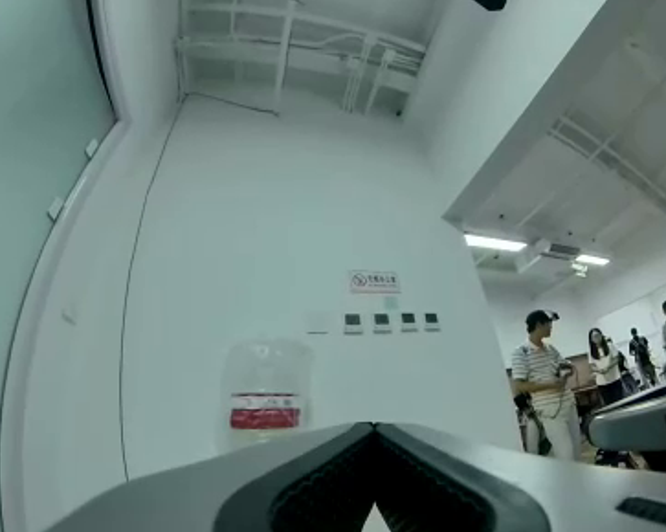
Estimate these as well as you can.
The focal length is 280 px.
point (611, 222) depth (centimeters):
377.6
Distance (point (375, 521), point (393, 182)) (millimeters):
1867
